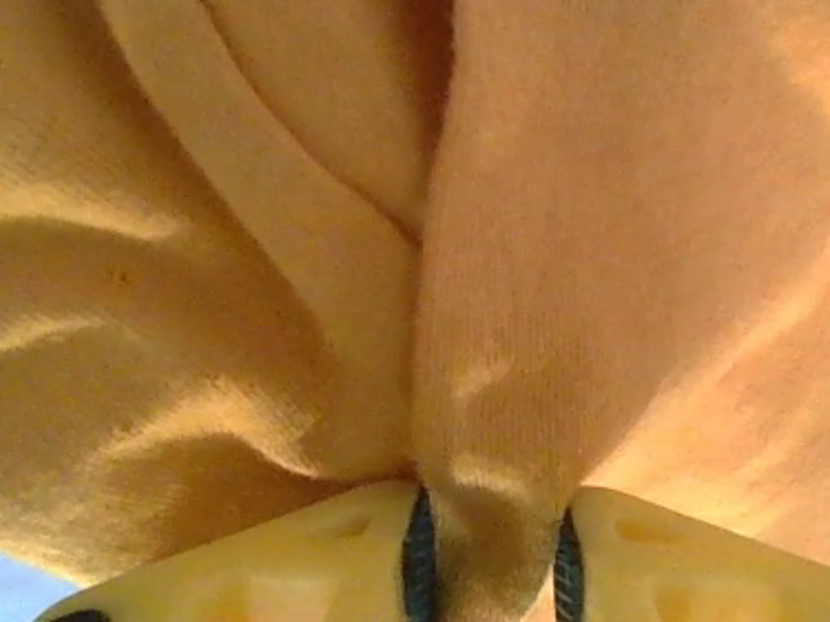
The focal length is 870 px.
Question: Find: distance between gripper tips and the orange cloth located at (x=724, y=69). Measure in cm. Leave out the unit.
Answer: 5.5

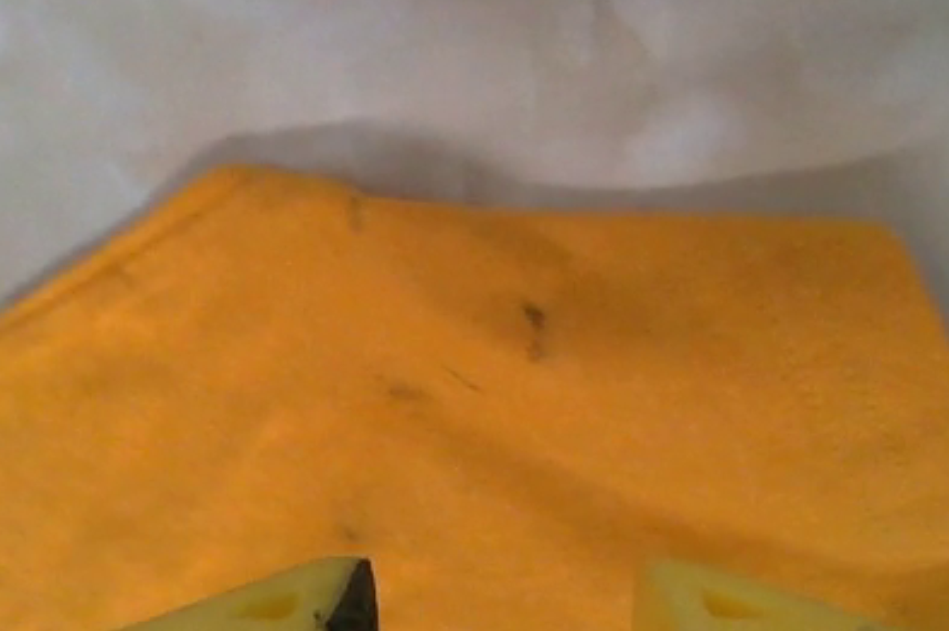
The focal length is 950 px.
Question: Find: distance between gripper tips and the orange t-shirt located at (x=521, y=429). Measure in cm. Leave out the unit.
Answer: 7.3

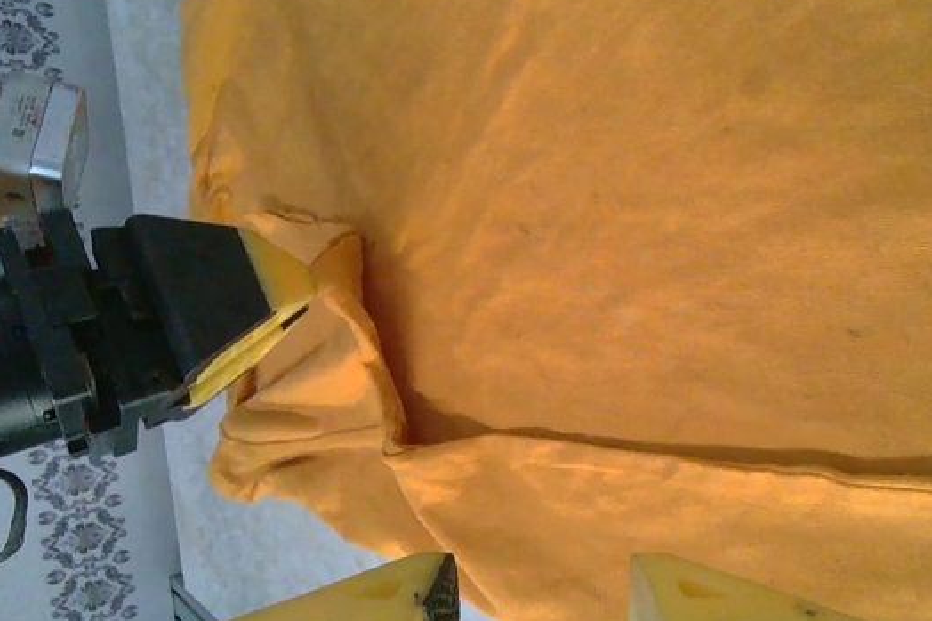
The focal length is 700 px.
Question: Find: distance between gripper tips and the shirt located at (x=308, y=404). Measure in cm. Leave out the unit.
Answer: 32.6

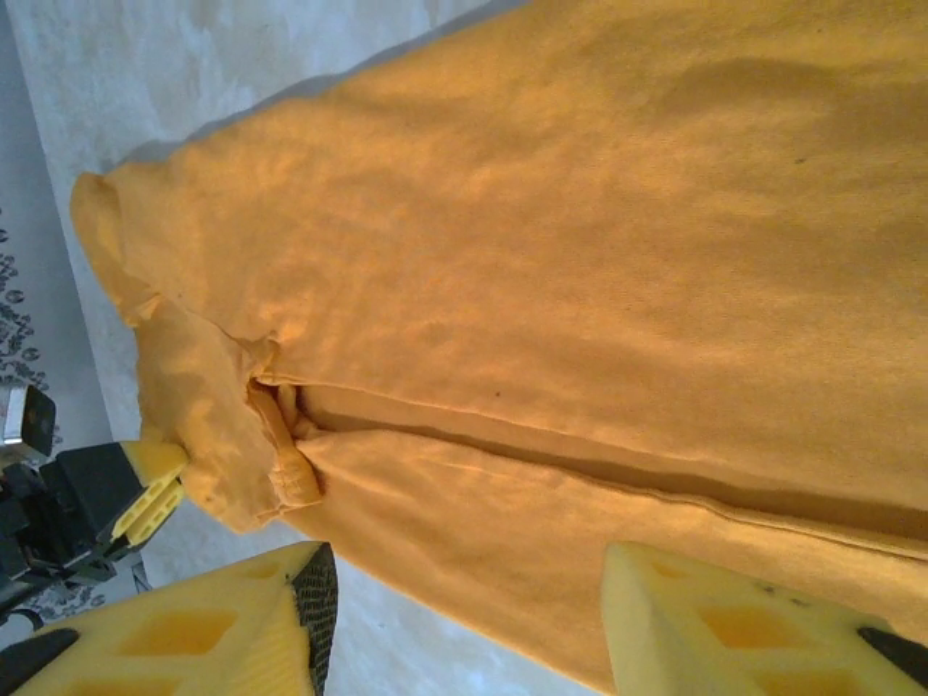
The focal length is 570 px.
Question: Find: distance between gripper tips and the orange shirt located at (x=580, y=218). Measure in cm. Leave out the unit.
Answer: 11.0

